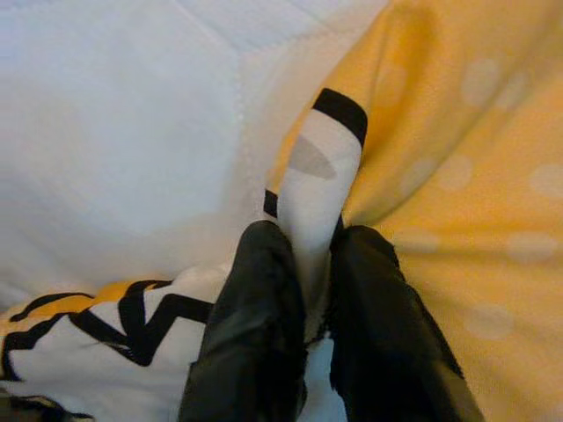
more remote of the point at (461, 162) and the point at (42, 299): point at (42, 299)
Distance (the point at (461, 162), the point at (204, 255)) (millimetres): 80
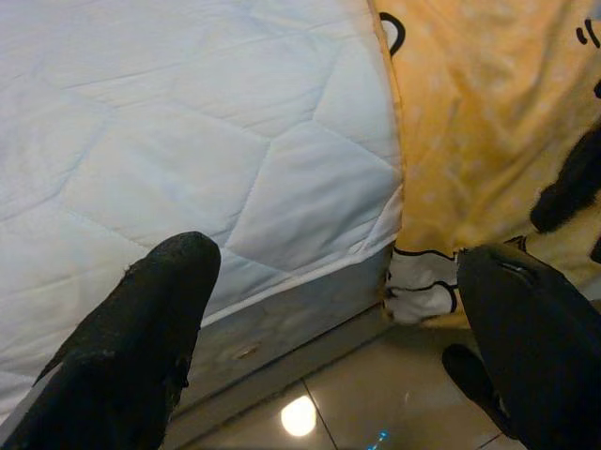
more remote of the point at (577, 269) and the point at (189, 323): point at (577, 269)
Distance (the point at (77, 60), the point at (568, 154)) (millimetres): 417
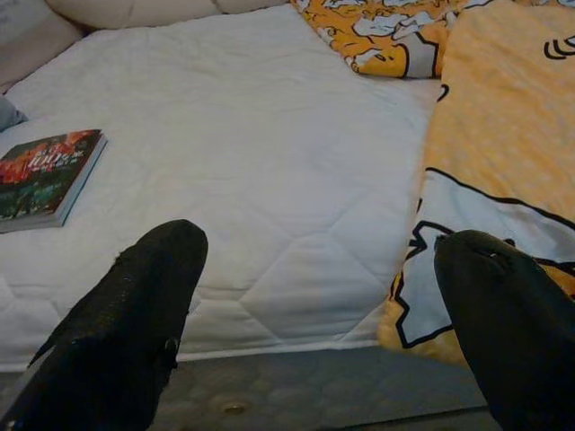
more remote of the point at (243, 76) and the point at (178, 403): point at (243, 76)
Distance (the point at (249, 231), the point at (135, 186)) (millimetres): 179
